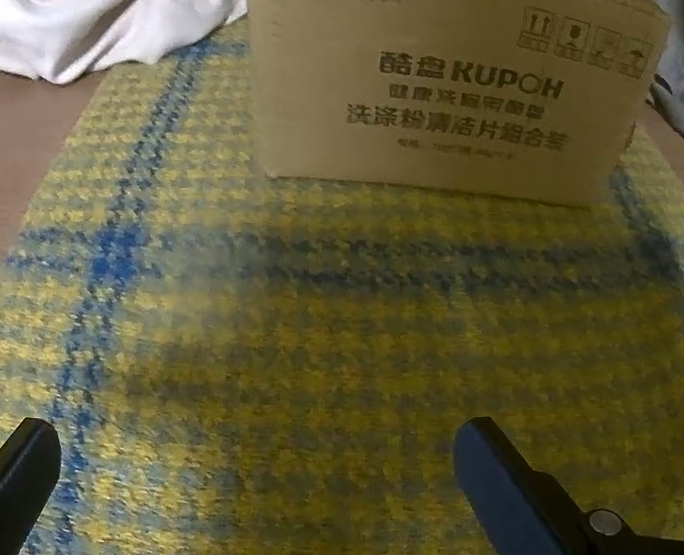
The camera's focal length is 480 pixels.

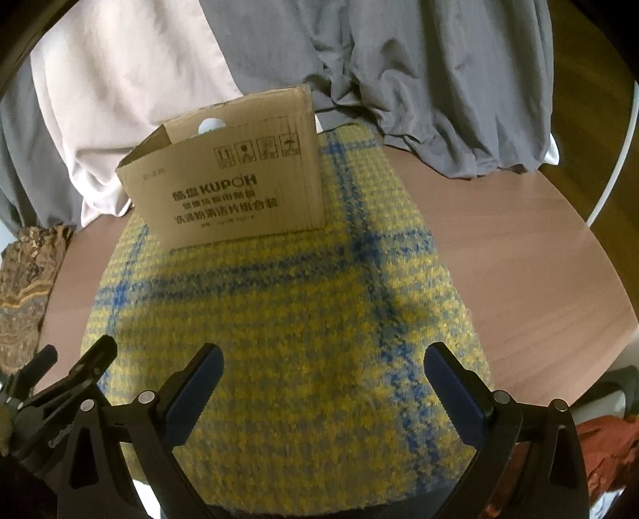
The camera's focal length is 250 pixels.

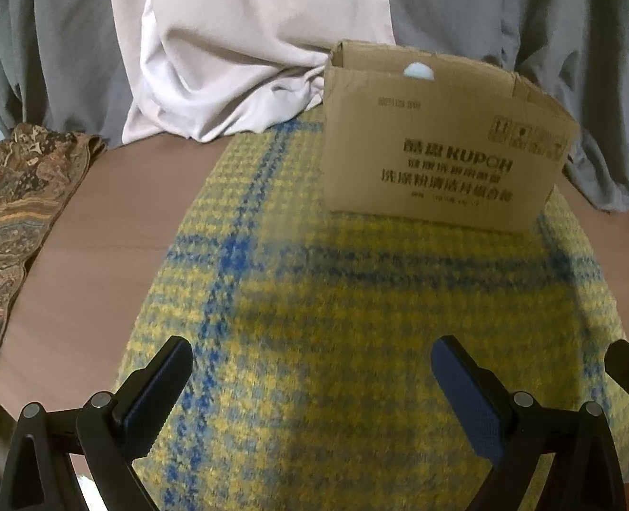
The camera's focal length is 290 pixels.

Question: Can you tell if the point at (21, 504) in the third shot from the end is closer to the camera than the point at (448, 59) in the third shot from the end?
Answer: yes

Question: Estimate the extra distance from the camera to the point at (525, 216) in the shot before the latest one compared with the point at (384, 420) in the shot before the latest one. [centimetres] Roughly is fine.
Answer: Roughly 13 centimetres farther from the camera.

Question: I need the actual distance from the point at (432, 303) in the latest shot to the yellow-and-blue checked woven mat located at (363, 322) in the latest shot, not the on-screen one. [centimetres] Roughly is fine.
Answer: It's about 6 centimetres.

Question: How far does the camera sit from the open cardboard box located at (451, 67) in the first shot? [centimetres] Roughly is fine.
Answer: Close to 23 centimetres.

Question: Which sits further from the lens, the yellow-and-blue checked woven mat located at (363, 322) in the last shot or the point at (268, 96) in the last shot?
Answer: The point at (268, 96) in the last shot is the farther one.

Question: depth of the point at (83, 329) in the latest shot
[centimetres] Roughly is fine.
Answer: It's roughly 23 centimetres from the lens.

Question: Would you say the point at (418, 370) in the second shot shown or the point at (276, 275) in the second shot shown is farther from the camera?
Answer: The point at (276, 275) in the second shot shown sits farther back.

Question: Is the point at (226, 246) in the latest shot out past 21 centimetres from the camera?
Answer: yes

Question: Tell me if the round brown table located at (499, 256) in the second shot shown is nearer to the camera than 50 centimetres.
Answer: yes

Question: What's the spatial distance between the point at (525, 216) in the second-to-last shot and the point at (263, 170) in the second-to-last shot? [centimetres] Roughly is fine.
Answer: 41 centimetres

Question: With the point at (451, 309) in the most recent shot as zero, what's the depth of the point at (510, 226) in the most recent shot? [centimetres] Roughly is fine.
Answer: Approximately 4 centimetres.

